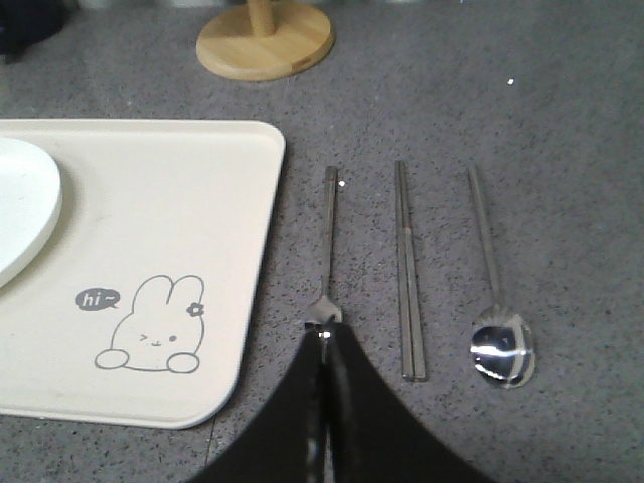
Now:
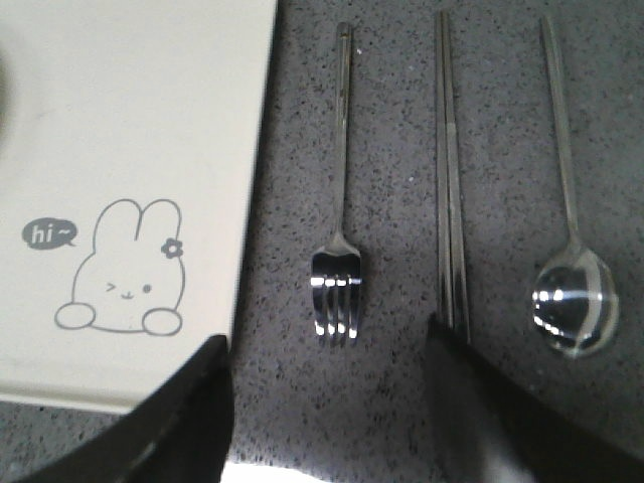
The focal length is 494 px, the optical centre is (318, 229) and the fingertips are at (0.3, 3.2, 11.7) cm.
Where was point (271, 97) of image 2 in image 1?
[277, 210]
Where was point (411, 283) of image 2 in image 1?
[380, 335]
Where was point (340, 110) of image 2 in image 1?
[327, 219]
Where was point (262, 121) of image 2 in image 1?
[269, 225]
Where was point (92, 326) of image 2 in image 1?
[125, 366]
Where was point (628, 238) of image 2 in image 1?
[539, 305]
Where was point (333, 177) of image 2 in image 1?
[322, 262]
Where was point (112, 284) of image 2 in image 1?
[144, 335]
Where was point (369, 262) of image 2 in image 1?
[348, 320]
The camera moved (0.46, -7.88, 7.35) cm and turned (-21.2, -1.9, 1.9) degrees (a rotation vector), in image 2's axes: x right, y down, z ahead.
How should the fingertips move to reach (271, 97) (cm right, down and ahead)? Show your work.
In image 1: (277, 210)
Lens distortion: small
With the camera's turn undone = (277, 210) rotated by (21.2, 1.9, -1.9) degrees = (287, 17)
Shift in y = 17 - 97 = -80 px
Pixels from centre = 17 - 229 = -212 px
Depth = (focal length * move down - pixels from centre * move ahead) / shift = (494 * (-7.88) - (-212) * 7.35) / (-80) = (-3892.72 - (-1558.2)) / (-80) = -2334.52 / (-80) = 29.2 cm
Right of the camera = (x - centre x) * depth / focal length = (271 - 318) * 29.2 / 494 = -2.8 cm
Down from the camera = (y - centre y) * depth / focal length = (97 - 229) * 29.2 / 494 = -7.8 cm
Offset = (right, down, depth) - fingertips = (-2.8, -7.8, 29.2) - (0.3, 3.2, 11.7) = (-3.1, -11.0, 17.5) cm
If I closed now, would that point be between the fingertips? no
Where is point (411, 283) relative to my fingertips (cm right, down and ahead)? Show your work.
In image 1: (380, 335)
Lens distortion: small
With the camera's turn undone = (380, 335) rotated by (21.2, 1.9, -1.9) degrees = (397, 148)
Shift in y = 148 - 283 = -135 px
Pixels from centre = 148 - 229 = -81 px
Depth = (focal length * move down - pixels from centre * move ahead) / shift = (494 * (-7.88) - (-81) * 7.35) / (-135) = (-3892.72 - (-595.35)) / (-135) = -3297.37 / (-135) = 24.4 cm
Right of the camera = (x - centre x) * depth / focal length = (411 - 318) * 24.4 / 494 = 4.6 cm
Down from the camera = (y - centre y) * depth / focal length = (283 - 229) * 24.4 / 494 = 2.7 cm
Offset = (right, down, depth) - fingertips = (4.6, 2.7, 24.4) - (0.3, 3.2, 11.7) = (4.3, -0.5, 12.7) cm
If I closed now, would that point be between the fingertips? no
